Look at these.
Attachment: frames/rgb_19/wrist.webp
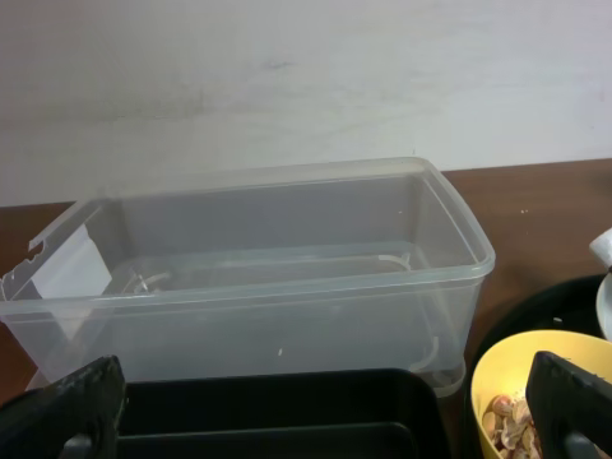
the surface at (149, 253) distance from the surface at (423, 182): 28cm.
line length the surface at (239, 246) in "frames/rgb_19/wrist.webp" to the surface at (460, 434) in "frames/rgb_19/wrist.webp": 27cm.
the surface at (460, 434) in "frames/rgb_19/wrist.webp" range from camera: 25cm.
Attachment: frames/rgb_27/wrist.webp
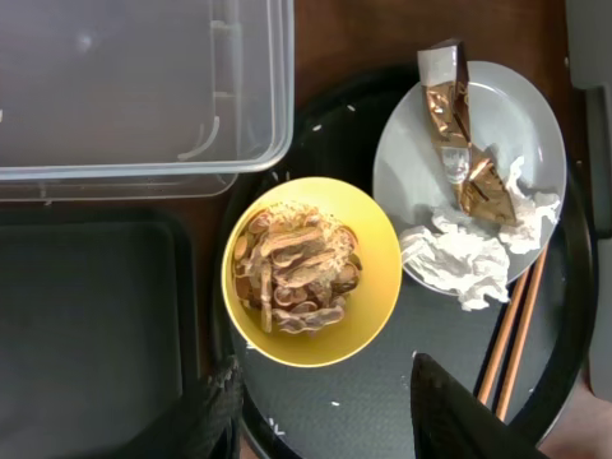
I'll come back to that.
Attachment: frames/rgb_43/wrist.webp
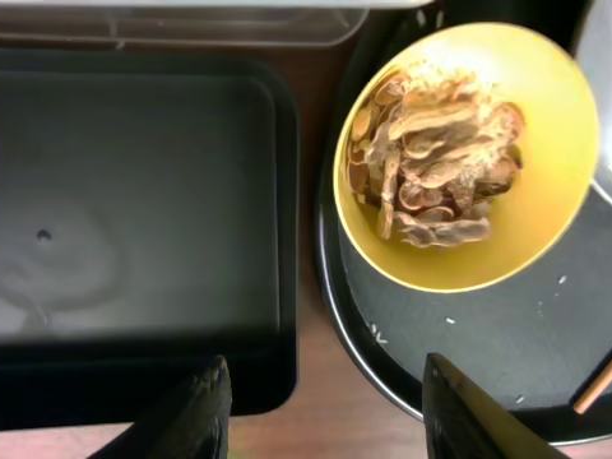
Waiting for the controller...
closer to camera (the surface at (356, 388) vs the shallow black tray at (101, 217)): The shallow black tray at (101, 217).
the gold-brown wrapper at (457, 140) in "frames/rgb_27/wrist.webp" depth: 30cm.
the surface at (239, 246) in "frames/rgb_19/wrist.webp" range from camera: 44cm.
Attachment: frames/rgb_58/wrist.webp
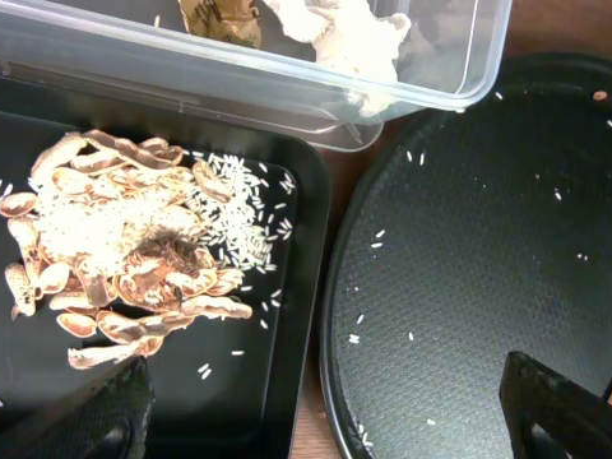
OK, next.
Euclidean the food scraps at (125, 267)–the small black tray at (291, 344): 10cm.
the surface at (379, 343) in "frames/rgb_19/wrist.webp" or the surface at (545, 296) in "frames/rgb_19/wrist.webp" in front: The surface at (379, 343) in "frames/rgb_19/wrist.webp".
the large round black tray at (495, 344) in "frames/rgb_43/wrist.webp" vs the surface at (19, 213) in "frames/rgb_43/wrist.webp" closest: The surface at (19, 213) in "frames/rgb_43/wrist.webp".
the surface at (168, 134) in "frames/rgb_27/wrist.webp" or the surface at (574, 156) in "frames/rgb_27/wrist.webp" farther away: The surface at (574, 156) in "frames/rgb_27/wrist.webp".
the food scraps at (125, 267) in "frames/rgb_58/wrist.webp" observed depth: 22cm.
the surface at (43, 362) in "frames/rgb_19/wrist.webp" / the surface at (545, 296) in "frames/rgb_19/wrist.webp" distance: 37cm.
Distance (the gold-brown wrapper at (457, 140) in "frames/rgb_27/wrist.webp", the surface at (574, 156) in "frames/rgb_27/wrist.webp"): 19cm.
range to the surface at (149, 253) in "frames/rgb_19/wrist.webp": 44cm.
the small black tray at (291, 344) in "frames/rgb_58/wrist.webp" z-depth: 25cm.
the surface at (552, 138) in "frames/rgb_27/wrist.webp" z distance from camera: 34cm.
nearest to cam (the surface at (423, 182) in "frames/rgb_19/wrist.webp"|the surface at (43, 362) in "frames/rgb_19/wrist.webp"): The surface at (43, 362) in "frames/rgb_19/wrist.webp".
